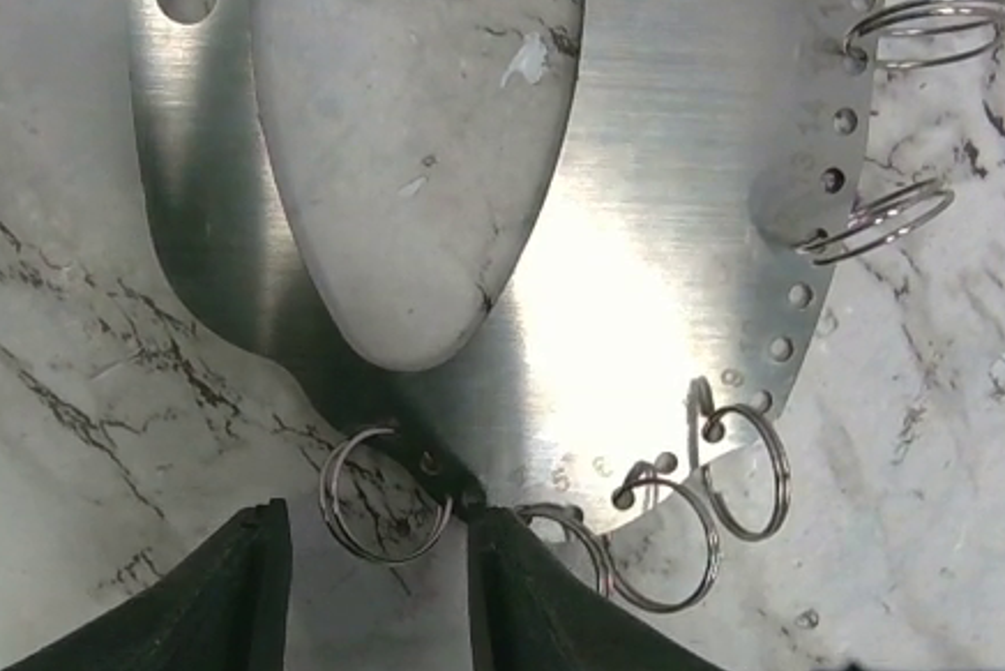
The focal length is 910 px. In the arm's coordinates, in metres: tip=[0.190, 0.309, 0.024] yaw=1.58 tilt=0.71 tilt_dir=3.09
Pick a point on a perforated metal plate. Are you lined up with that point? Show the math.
Perforated metal plate: at (713, 148)
Spot straight below the gripper: (374, 512)
Offset right in the picture ~ 0.058 m
Offset up in the picture ~ 0.061 m
Picture right, in the arm's axes = (cos(yaw), sin(yaw)) = (cos(1.58), sin(1.58)) = (-0.009, 1.000)
Picture up, in the arm's axes = (-sin(yaw), cos(yaw)) = (-1.000, -0.009)
Move = offset right * picture right + offset up * picture up = 0.058 * (-0.009, 1.000) + 0.061 * (-1.000, -0.009) = (-0.062, 0.057) m
New position = tip + move = (0.190, 0.309) + (-0.062, 0.057) = (0.128, 0.366) m
Distance to move = sqrt((-0.062)**2 + 0.057**2) = 0.084 m
Lined up (within 0.02 m)? 0.084 >= 0.02, so no
